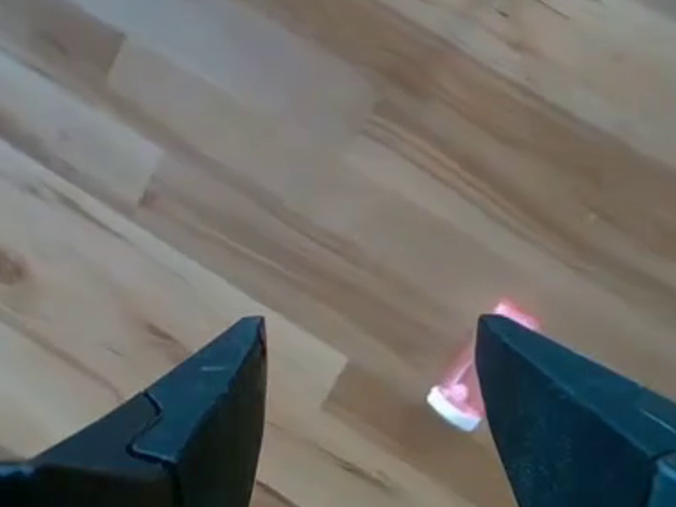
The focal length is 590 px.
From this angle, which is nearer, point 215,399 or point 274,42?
point 215,399

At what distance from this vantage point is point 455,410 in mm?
296

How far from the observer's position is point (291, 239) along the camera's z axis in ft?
1.018

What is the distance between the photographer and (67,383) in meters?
0.338

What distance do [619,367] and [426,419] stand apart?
100mm

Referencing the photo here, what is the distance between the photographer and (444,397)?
30.0 cm

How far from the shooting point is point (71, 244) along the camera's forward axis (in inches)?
12.91

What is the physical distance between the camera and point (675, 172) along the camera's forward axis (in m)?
0.282

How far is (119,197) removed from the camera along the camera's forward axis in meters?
0.321

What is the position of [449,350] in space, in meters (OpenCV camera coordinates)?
(0.058, 0.050, 0.306)

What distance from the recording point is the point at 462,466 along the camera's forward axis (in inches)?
12.28

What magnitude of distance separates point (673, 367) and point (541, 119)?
0.139 meters

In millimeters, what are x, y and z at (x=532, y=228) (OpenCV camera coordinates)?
(97, -13, 294)

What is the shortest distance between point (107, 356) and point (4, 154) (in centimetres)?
13.0

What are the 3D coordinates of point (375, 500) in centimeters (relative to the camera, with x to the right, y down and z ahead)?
(2.0, 13.4, 32.0)

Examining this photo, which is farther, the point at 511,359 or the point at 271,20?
the point at 271,20

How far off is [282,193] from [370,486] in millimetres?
164

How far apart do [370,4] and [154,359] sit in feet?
0.734

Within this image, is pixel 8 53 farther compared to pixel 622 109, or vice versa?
pixel 8 53

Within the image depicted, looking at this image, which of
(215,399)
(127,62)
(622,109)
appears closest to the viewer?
(215,399)

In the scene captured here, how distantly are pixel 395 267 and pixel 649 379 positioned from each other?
0.452 ft

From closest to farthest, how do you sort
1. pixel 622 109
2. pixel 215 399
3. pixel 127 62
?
pixel 215 399 → pixel 622 109 → pixel 127 62

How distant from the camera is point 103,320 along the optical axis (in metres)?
0.330
